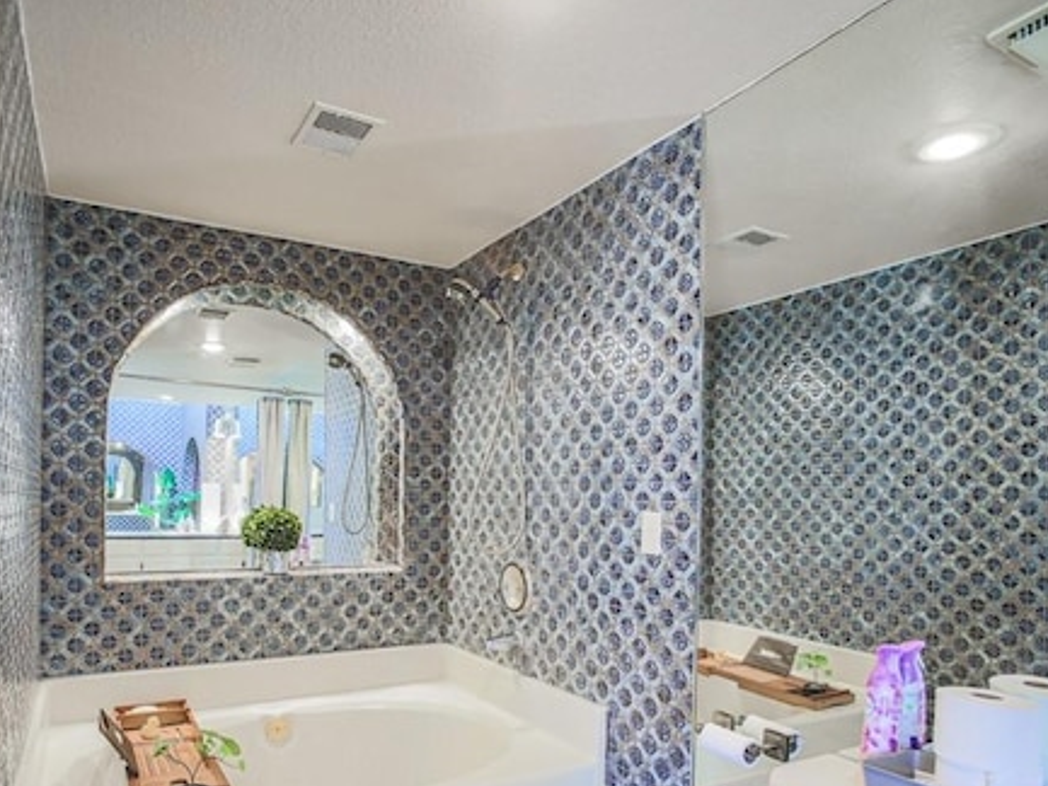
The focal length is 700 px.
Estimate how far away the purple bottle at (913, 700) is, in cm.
145.7
